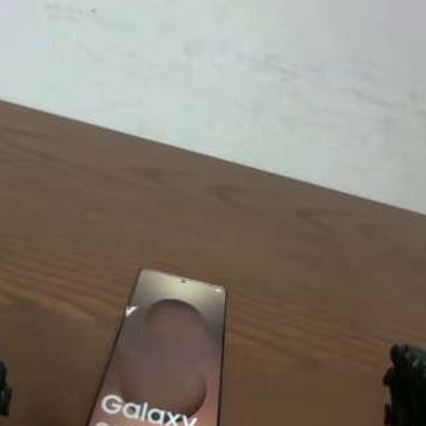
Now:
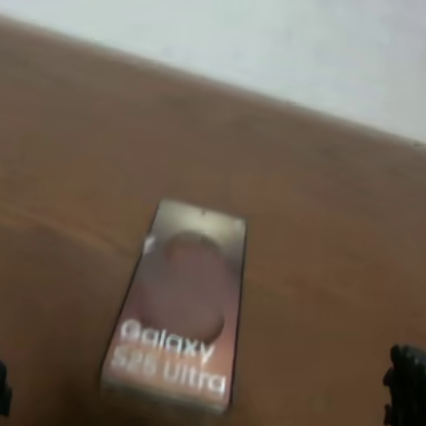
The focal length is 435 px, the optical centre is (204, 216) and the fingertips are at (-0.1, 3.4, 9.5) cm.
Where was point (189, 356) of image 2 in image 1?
out of view
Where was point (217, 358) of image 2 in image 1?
out of view
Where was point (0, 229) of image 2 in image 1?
out of view
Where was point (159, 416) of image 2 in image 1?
out of view
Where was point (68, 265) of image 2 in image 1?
[48, 339]
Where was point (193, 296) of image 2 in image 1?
[174, 366]
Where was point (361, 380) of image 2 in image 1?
out of view
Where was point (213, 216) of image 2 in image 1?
[193, 283]
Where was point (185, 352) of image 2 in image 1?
[167, 425]
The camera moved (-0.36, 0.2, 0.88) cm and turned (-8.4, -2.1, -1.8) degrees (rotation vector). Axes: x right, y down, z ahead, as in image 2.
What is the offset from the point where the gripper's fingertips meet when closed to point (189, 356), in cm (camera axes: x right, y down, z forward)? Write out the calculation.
In image 1: out of view, so can't triangulate
Depth by eye ≈ 25.8 cm
Right of the camera = (x − centre x) × depth / focal length = (189 − 204) × 25.8 / 435 = -0.9 cm
Down from the camera = (y − centre y) × depth / focal length = (356 − 216) × 25.8 / 435 = 8.3 cm
Offset = (right, down, depth) − fingertips = (-0.9, 8.3, 25.8) − (-0.1, 3.4, 9.5) = (-0.8, 4.9, 16.3) cm
If I closed now, would that point be between the fingertips? no
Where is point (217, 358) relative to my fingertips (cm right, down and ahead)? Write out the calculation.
In image 1: out of view, so can't triangulate
Depth by eye ≈ 26.2 cm
Right of the camera = (x − centre x) × depth / focal length = (217 − 204) × 26.2 / 435 = 0.8 cm
Down from the camera = (y − centre y) × depth / focal length = (358 − 216) × 26.2 / 435 = 8.6 cm
Offset = (right, down, depth) − fingertips = (0.8, 8.6, 26.2) − (-0.1, 3.4, 9.5) = (0.9, 5.2, 16.7) cm
If I closed now, would that point be between the fingertips? no
